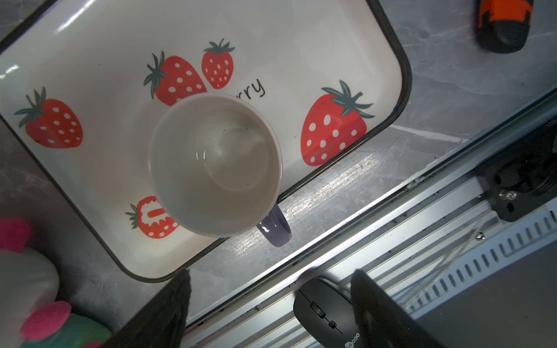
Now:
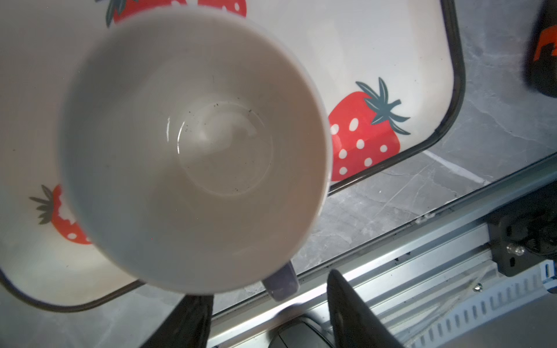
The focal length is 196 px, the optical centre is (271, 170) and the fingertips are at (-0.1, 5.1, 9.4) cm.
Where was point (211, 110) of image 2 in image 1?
[222, 134]
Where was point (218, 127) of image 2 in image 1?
[228, 145]
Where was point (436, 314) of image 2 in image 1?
[443, 265]
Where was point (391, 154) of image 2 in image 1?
[360, 136]
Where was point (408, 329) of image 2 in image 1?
[418, 281]
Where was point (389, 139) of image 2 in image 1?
[357, 124]
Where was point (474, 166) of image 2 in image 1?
[447, 128]
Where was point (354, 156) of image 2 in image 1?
[331, 143]
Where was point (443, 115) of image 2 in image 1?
[398, 95]
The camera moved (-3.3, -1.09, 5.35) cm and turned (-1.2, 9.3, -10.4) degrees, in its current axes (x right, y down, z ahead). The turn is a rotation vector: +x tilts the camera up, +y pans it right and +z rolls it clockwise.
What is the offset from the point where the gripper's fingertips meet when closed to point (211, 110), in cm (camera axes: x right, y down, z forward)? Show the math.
Same point in image 1: (222, 134)
Lens distortion: small, but non-square pixels can throw off triangulation
Depth ≈ 12.5 cm
Right of the camera ≈ -3.8 cm
Down from the camera ≈ -3.6 cm
Offset = (right, down, depth) - fingertips = (-3.8, -3.6, 12.5) - (-0.1, 5.1, 9.4) = (-3.7, -8.7, 3.1) cm
Between the fingers? no
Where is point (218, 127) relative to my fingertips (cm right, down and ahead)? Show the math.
Same point in image 1: (228, 145)
Lens distortion: small
Without the rotation = (228, 145) rotated by (1.2, -9.3, 10.4) degrees = (199, 129)
Disparity in x = 199 - 218 = -19 px
Pixels from centre = 199 - 271 = -72 px
Depth = (focal length * move right - pixels from centre * move ahead) / disparity = (196 * (-3.3) - (-72) * 5.35) / (-19) = (-646.8 - (-385.2)) / (-19) = -261.6 / (-19) = 13.8 cm
Right of the camera ≈ -3.8 cm
Down from the camera ≈ -2.8 cm
Offset = (right, down, depth) - fingertips = (-3.8, -2.8, 13.8) - (-0.1, 5.1, 9.4) = (-3.7, -7.9, 4.4) cm
Between the fingers? no
